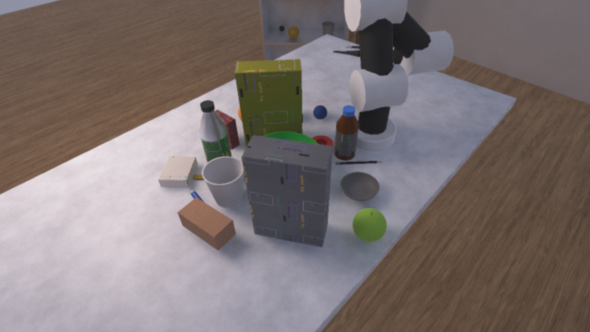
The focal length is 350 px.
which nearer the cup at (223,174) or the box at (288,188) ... box
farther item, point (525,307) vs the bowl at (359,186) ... point (525,307)
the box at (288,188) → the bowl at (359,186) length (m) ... 0.278
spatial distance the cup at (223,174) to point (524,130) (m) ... 2.062
